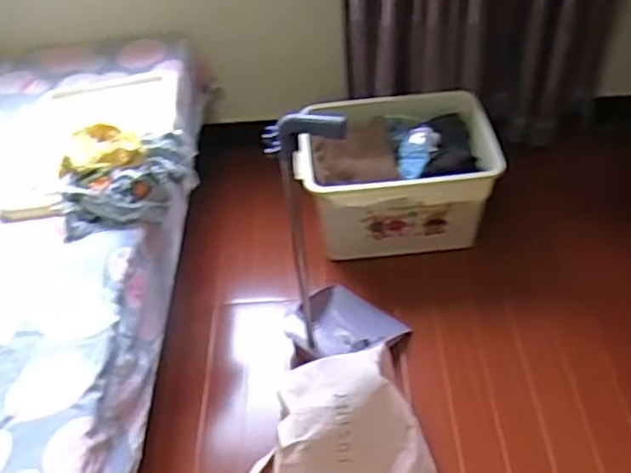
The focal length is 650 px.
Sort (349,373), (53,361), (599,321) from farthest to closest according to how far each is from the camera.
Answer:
(599,321)
(349,373)
(53,361)

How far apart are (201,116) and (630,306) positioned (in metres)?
1.18

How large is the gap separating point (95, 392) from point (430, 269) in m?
0.88

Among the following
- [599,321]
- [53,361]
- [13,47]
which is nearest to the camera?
[53,361]

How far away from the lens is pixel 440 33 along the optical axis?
1571 millimetres

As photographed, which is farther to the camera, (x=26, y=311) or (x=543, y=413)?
(x=543, y=413)

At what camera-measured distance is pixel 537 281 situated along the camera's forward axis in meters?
1.55

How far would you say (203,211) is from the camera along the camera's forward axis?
1656 mm

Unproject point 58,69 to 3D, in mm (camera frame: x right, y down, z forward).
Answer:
(-655, -425, 1649)

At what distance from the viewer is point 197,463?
1.40 metres

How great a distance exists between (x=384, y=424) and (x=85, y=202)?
28.97 inches

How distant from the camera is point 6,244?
127.9cm

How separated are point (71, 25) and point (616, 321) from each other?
5.183ft

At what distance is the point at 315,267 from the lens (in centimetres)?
163.5

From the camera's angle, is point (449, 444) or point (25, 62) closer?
point (449, 444)

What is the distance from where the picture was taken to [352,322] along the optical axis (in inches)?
61.62

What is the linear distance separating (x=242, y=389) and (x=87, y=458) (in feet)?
1.92

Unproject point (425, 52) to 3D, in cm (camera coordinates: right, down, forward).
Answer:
(27.2, -45.5, 160.2)

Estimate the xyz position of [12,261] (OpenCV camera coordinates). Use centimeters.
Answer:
(-58.5, 4.8, 125.1)

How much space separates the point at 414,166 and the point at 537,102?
0.41 m

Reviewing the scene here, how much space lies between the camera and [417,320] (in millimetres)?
1564

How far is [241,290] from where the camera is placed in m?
1.75

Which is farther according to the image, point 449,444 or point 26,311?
point 449,444
